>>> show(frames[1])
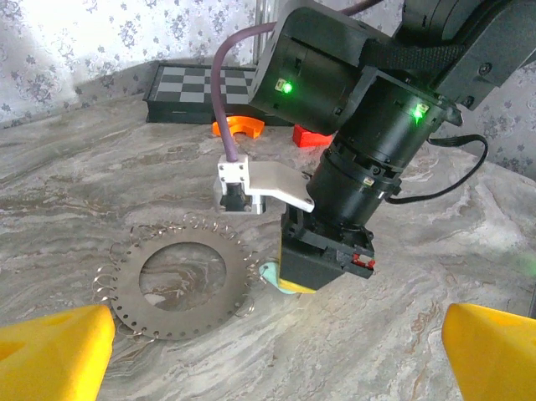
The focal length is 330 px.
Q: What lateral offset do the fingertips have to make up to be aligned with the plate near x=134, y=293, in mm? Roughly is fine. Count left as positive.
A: 136
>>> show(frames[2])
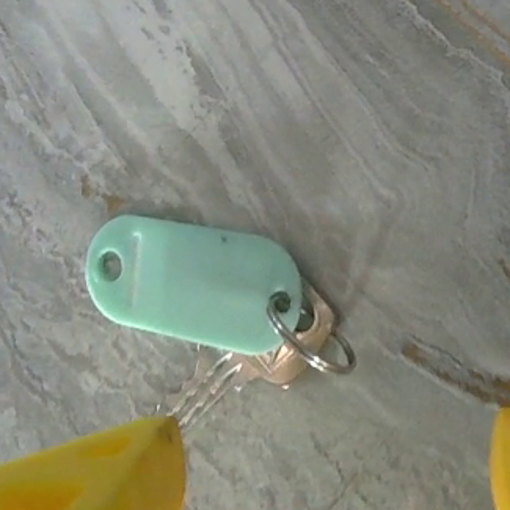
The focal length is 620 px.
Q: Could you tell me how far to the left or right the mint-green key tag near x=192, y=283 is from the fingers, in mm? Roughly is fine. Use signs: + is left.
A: 28
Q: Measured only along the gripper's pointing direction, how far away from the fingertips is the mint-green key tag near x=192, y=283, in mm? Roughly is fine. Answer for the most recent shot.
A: 31
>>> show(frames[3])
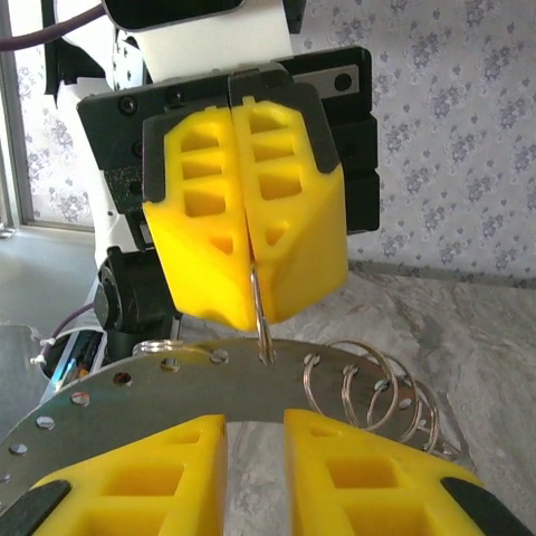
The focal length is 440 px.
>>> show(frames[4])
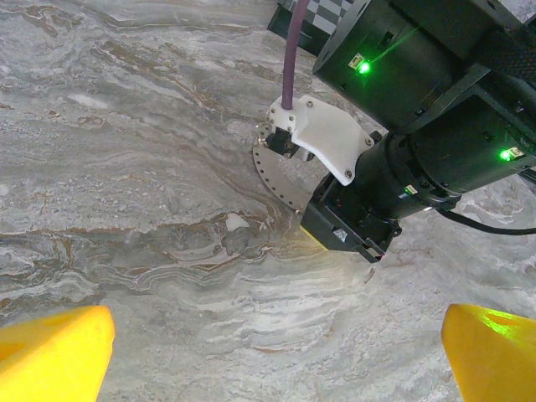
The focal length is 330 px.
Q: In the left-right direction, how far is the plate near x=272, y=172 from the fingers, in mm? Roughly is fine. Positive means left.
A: 4
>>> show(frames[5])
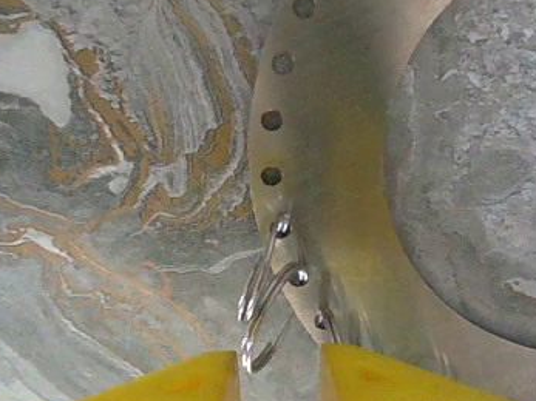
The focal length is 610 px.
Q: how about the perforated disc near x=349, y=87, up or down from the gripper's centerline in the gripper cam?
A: up
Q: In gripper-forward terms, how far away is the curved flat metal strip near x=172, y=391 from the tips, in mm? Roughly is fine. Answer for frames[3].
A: 21
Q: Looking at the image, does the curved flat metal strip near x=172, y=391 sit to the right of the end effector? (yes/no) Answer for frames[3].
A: No.
